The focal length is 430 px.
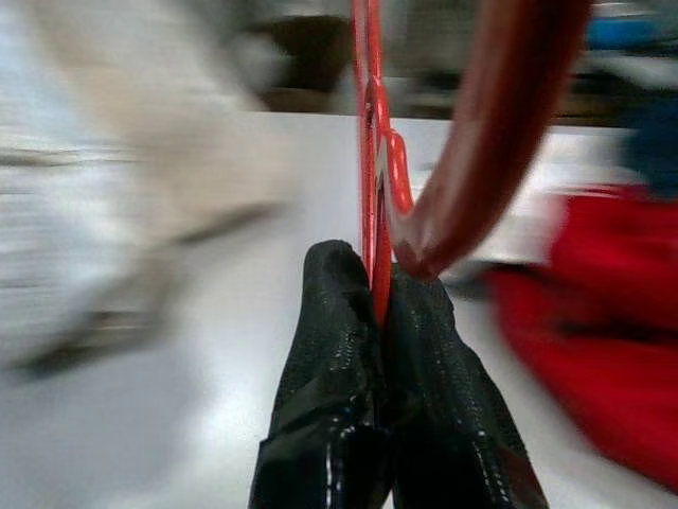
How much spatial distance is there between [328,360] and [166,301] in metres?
0.284

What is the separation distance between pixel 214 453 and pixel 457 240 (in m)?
0.212

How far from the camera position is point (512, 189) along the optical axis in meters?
0.077

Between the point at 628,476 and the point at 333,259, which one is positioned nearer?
the point at 333,259

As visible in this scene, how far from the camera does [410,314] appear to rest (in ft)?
0.231

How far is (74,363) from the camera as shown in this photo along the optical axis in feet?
0.894

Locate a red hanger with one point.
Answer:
(498, 106)

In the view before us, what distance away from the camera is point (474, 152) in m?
0.075

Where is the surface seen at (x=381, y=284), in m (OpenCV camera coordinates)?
(0.009, 0.006, 0.077)

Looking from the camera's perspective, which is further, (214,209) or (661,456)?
(214,209)

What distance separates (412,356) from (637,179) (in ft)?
1.140

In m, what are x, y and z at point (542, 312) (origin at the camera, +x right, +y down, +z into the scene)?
(0.146, 0.044, 0.298)

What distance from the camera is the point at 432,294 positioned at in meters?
0.076

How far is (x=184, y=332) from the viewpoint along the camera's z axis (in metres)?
0.300

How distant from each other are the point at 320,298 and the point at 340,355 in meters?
0.015

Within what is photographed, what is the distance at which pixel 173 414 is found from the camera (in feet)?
0.824

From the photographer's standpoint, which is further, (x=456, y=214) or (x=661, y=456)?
(x=661, y=456)

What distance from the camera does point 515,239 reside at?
0.960ft
